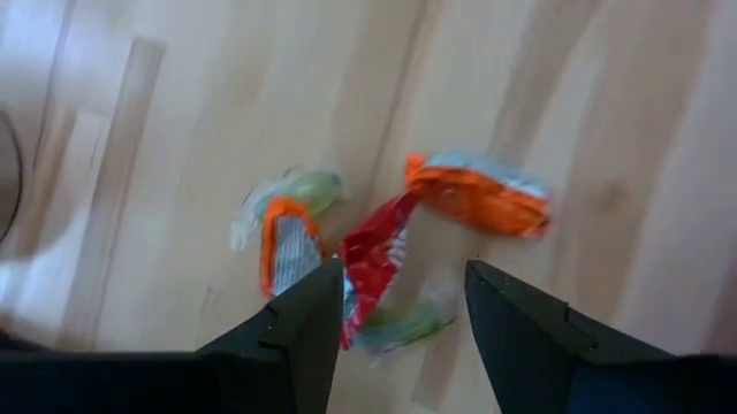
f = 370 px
To be in line with the red candy packet, the fingertips should slide 1.0 centimetres to the left.
The axial distance from the jaws to the red candy packet is 6.0 centimetres.
